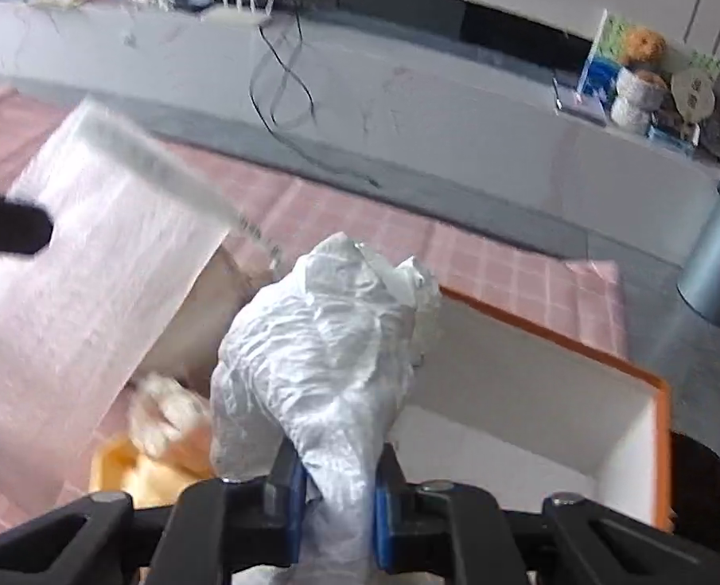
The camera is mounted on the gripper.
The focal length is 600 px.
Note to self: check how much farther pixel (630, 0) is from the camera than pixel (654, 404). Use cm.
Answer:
110 centimeters
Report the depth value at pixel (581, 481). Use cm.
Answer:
43 centimeters
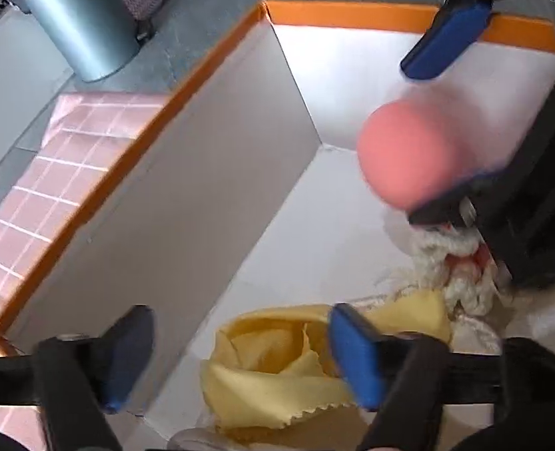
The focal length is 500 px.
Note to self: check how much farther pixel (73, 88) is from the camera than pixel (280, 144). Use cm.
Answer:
117 centimeters
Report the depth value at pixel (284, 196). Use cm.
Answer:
28 centimeters
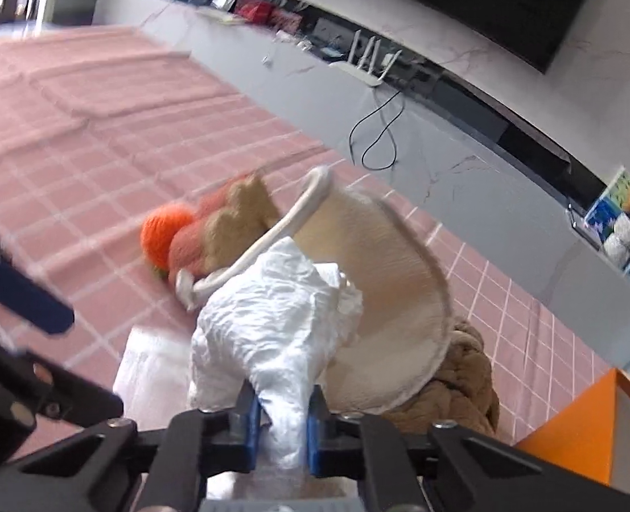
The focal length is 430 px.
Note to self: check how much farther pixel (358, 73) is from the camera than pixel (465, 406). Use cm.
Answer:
134 centimeters
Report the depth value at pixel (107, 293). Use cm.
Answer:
27 centimeters
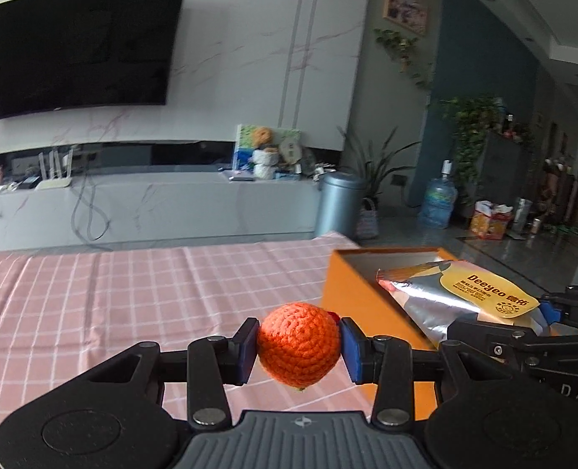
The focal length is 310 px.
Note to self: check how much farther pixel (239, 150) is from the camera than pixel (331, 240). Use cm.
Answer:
103 centimeters
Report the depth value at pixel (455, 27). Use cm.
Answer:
204 centimeters
